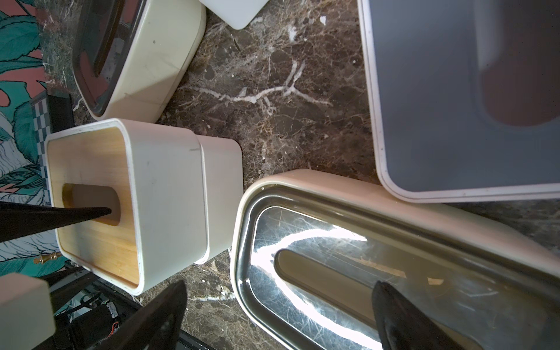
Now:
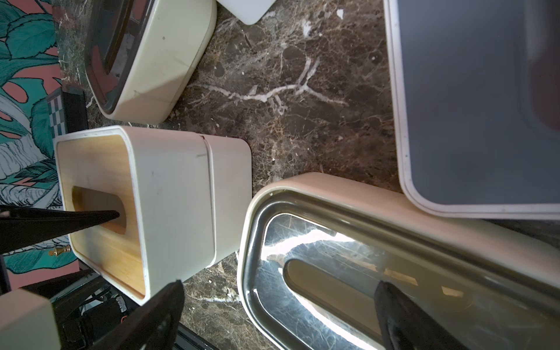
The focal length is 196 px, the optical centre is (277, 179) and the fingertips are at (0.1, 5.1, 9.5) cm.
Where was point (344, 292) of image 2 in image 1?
[331, 278]
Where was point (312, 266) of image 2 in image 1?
[301, 255]
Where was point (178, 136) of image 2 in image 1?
[172, 130]
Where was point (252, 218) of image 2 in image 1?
[244, 212]
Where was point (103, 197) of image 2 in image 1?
[96, 196]
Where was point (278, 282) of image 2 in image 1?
[269, 273]
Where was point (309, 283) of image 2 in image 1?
[299, 272]
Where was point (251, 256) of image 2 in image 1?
[244, 249]
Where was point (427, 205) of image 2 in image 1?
[401, 193]
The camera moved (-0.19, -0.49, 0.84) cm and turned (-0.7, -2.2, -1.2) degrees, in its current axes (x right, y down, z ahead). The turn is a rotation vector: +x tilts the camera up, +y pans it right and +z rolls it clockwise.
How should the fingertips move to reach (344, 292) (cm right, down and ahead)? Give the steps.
Match in image 1: (331, 278)
Lens distortion: small
Corrected for the turn = (331, 278) rotated by (0.7, 2.2, 1.2) degrees = (337, 277)
Shift in y = 277 - 292 = -15 px
Pixels from centre = 277 - 179 = 98 px
Depth = (focal length * move down - pixels from centre * move ahead) / shift = (196 * (-0.49) - 98 * 0.84) / (-15) = (-96.04 - 82.32) / (-15) = -178.36 / (-15) = 11.9 cm
Right of the camera ≈ 4.1 cm
Down from the camera ≈ 6.4 cm
Offset = (right, down, depth) - fingertips = (4.1, 6.4, 11.9) - (0.1, 5.1, 9.5) = (4.0, 1.3, 2.4) cm
Is that point where the fingertips would close? no
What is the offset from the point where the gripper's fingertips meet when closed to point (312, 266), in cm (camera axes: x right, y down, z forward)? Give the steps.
Match in image 1: (301, 255)
Lens distortion: small
Corrected for the turn = (301, 255) rotated by (0.7, 2.2, 1.2) degrees = (307, 253)
Shift in y = 253 - 266 = -13 px
Pixels from centre = 253 - 179 = 74 px
Depth = (focal length * move down - pixels from centre * move ahead) / shift = (196 * (-0.49) - 74 * 0.84) / (-13) = (-96.04 - 62.16) / (-13) = -158.2 / (-13) = 12.2 cm
Right of the camera ≈ 2.2 cm
Down from the camera ≈ 5.0 cm
Offset = (right, down, depth) - fingertips = (2.2, 5.0, 12.2) - (0.1, 5.1, 9.5) = (2.1, -0.1, 2.7) cm
Is that point where the fingertips would close? no
